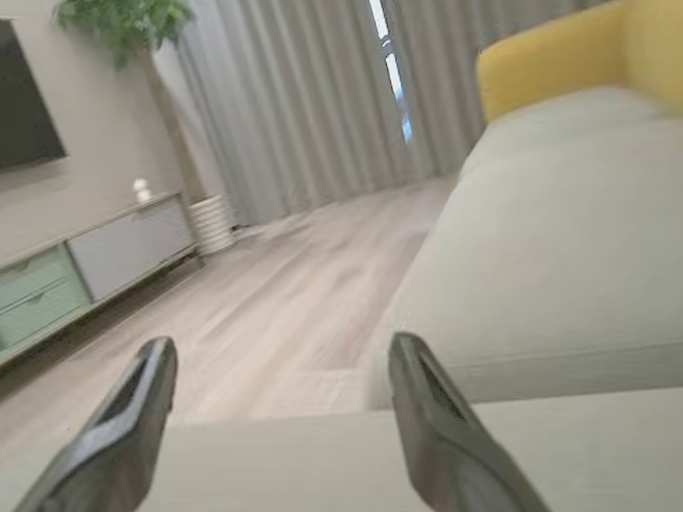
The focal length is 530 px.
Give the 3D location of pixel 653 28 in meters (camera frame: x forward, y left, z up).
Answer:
(1.845, -0.979, 0.714)

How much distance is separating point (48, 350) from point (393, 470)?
2548mm

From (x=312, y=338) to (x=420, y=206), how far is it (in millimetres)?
1485

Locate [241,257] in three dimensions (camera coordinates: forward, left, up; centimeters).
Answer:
(315.4, 61.0, -0.6)

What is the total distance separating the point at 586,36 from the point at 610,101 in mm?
667

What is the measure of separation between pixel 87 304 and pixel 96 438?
2515mm

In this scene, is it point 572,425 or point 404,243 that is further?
point 404,243

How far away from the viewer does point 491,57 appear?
2622 mm

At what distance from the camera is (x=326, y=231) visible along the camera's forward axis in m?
3.06

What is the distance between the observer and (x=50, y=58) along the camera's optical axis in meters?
2.83

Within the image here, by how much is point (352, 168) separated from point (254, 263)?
130.3 centimetres

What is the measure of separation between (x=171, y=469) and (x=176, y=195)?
2870 millimetres

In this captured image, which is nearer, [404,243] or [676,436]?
[676,436]

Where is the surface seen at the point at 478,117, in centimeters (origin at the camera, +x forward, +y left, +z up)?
(351.1, -83.7, 85.6)

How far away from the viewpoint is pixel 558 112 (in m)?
1.99

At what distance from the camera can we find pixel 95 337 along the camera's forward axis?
7.847 ft

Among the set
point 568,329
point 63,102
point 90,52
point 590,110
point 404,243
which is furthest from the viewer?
point 90,52

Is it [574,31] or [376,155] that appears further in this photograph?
[376,155]

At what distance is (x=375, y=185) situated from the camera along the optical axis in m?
3.84

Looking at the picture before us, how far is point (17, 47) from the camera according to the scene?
8.419ft

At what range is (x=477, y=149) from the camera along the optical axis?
194.9 cm

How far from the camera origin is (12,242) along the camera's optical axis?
2.37 metres

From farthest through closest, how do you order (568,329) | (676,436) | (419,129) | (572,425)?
(419,129), (568,329), (572,425), (676,436)
